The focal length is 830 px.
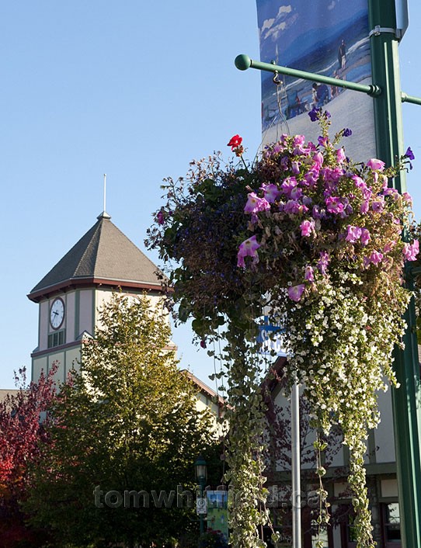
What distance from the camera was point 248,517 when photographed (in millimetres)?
4938

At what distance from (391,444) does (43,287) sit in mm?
31602

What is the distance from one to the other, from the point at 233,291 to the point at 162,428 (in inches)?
699

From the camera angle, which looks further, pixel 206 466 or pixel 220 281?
pixel 206 466

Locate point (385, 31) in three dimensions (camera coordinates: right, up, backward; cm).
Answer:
(116, 161, -551)

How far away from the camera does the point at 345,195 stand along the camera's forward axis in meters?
4.73

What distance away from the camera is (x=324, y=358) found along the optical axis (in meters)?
4.73

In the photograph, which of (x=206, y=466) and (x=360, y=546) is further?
(x=206, y=466)

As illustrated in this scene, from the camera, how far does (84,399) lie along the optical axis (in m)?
23.2

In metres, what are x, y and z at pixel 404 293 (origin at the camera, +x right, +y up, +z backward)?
(1.16, -0.12, -4.97)

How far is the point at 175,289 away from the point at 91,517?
16588 mm

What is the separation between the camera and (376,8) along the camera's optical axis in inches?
218

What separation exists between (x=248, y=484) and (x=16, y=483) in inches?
835

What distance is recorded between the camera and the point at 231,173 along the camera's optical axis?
5098 millimetres

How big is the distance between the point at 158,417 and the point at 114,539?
337 centimetres

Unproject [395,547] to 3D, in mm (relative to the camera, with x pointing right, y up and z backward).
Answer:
(4607, -6808, -20688)

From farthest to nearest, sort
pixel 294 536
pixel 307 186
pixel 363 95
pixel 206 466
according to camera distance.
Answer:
1. pixel 206 466
2. pixel 294 536
3. pixel 363 95
4. pixel 307 186

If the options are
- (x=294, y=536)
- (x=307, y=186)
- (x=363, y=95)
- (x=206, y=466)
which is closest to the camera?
(x=307, y=186)

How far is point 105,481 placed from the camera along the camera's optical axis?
21.2 m

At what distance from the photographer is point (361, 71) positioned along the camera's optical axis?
5.64 meters

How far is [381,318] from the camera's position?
491cm

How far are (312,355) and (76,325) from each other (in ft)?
139

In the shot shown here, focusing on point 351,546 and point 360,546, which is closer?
point 360,546
